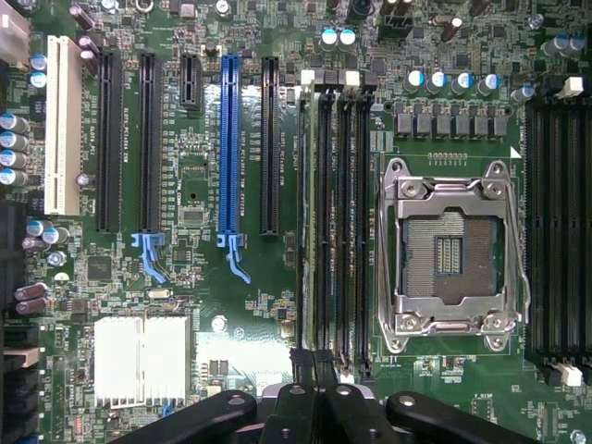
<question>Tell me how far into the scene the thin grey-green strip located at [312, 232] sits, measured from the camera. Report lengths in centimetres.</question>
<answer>Depth: 18.9 cm.</answer>
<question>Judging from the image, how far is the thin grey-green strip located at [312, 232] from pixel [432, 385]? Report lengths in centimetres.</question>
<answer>Close to 10.6 cm.</answer>
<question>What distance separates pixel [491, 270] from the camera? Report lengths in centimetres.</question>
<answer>19.6 cm, roughly.</answer>
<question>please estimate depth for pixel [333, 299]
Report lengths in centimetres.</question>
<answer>Looks like 19.2 cm.</answer>
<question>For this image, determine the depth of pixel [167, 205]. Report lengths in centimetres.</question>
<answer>It's roughly 19.1 cm from the lens.</answer>
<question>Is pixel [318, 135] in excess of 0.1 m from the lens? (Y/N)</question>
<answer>Y.</answer>
